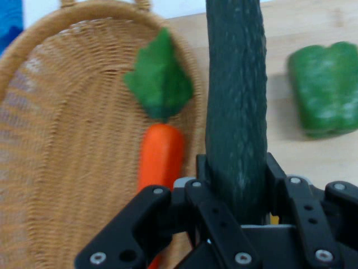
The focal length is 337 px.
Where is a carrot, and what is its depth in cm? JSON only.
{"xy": [161, 160], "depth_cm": 33.3}
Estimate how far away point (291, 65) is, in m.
0.306
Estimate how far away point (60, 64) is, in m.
0.413
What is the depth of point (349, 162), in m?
0.316
